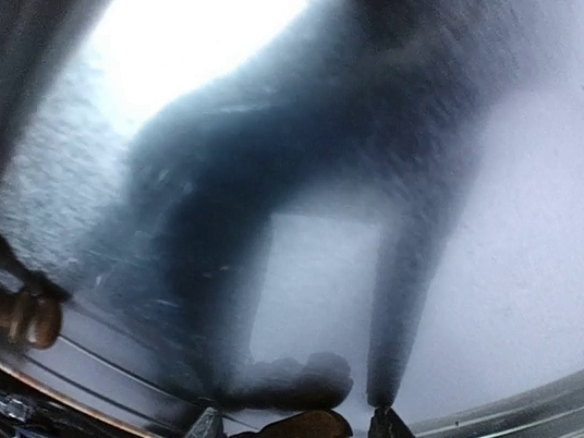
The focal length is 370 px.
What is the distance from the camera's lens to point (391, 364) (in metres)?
0.072

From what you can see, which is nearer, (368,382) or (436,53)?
(436,53)

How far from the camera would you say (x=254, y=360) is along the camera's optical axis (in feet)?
0.246

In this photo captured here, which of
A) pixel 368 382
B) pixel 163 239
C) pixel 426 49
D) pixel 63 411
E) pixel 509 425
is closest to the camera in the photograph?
pixel 426 49

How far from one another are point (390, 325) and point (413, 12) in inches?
1.96

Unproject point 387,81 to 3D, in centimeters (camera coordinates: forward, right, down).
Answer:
(3.4, 0.9, -1.4)

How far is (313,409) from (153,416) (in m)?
0.065

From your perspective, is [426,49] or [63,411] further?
[63,411]

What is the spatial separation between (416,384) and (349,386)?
0.053ft

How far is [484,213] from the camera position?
43mm

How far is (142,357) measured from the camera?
0.081m

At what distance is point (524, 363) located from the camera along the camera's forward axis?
7.0 centimetres

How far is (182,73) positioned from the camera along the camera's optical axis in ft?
0.115

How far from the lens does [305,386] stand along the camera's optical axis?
8.2cm

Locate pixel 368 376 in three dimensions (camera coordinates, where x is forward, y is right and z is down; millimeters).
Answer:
(76, 17, 35)

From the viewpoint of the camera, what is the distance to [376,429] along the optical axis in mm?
85

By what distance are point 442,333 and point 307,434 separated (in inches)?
1.71

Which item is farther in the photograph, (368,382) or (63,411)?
(63,411)

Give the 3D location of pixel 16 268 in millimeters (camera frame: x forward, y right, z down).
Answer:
(62, -57, 9)

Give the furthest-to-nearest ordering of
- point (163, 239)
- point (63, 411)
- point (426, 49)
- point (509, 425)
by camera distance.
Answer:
point (63, 411) → point (509, 425) → point (163, 239) → point (426, 49)

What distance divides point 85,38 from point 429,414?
0.116m

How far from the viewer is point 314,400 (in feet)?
0.290

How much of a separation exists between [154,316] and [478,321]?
60mm
